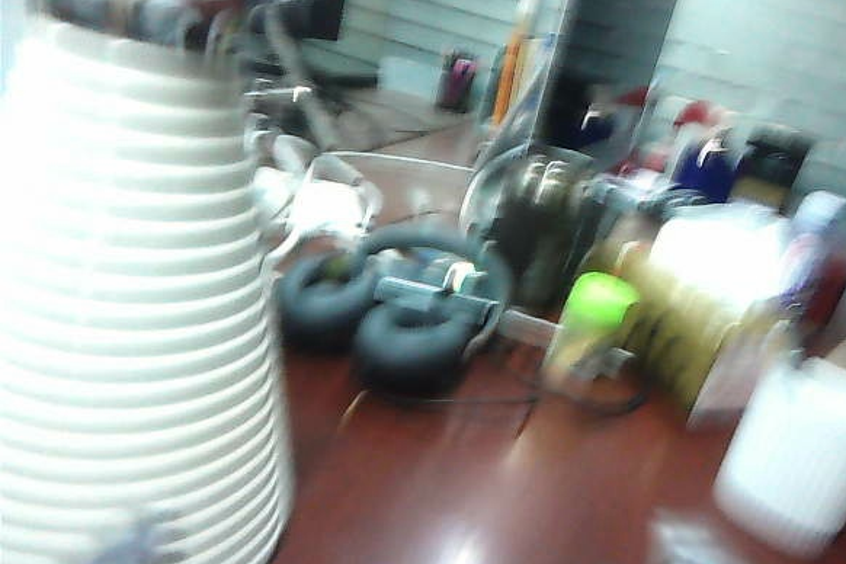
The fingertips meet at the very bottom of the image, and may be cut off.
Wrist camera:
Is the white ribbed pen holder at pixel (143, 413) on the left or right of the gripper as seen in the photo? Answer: Left.
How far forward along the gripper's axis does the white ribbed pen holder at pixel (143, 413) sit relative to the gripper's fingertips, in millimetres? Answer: 132 mm.
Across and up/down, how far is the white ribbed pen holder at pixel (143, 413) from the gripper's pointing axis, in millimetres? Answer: Left 121 mm and down 90 mm.
